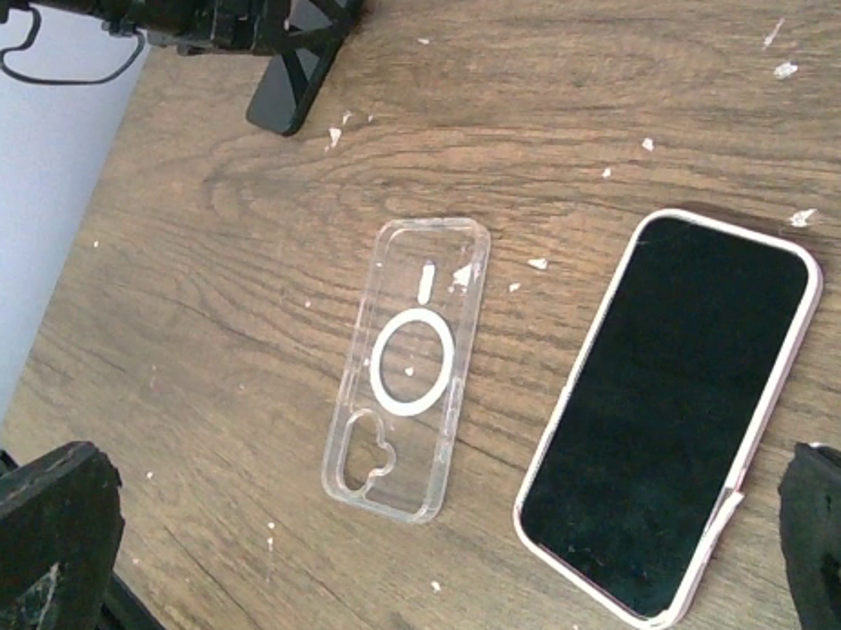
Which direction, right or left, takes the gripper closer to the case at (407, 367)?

Left

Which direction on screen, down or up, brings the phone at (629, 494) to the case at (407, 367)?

Up

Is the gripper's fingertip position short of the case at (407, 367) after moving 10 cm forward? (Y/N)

Y

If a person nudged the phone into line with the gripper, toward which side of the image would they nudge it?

Left

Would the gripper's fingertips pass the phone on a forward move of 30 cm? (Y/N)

Y

